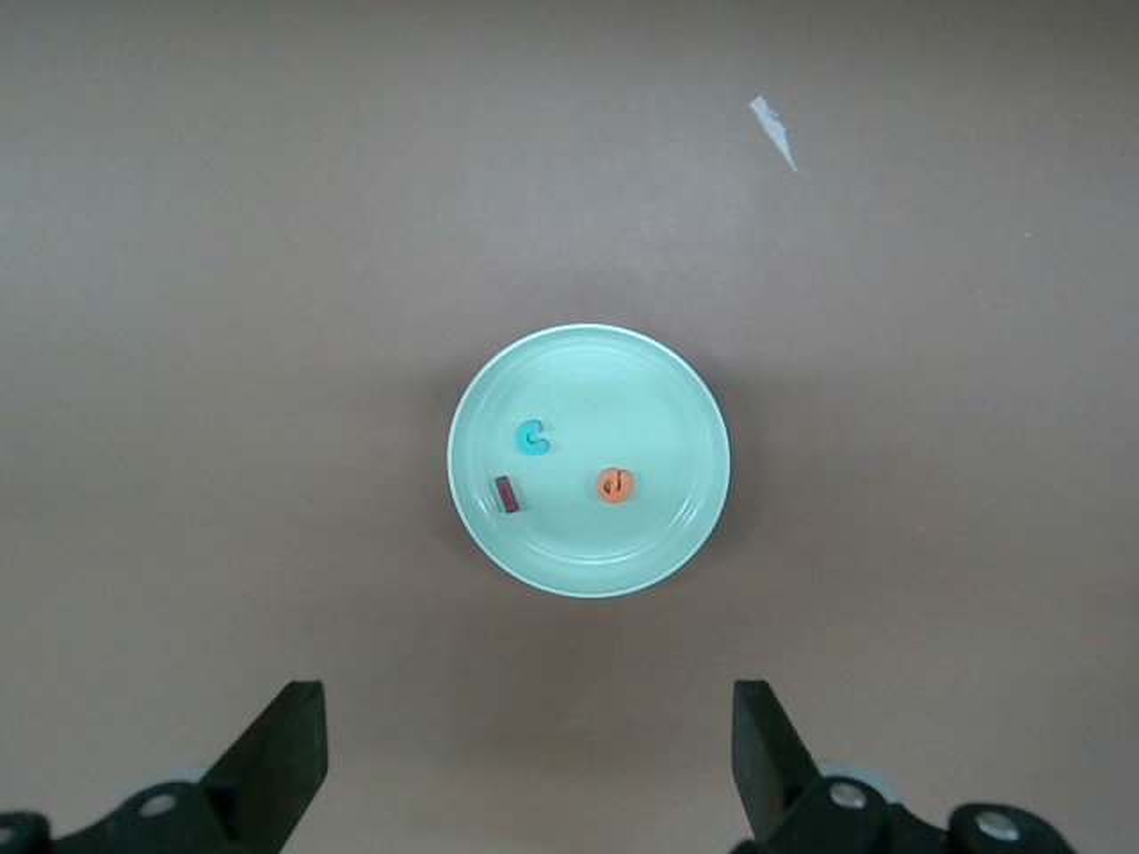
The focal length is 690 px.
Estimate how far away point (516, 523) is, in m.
0.51
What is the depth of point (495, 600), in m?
0.54
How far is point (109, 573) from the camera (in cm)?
55.6
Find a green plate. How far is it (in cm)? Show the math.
Pixel: (618, 401)
Edge pixels: (449, 461), (728, 461)
Span in pixels = 728 - 449 = 279 px
True span ≈ 19.6 cm
Distance = focal length × true span / span in pixels = 690 × 19.6 / 279 = 48.5 cm
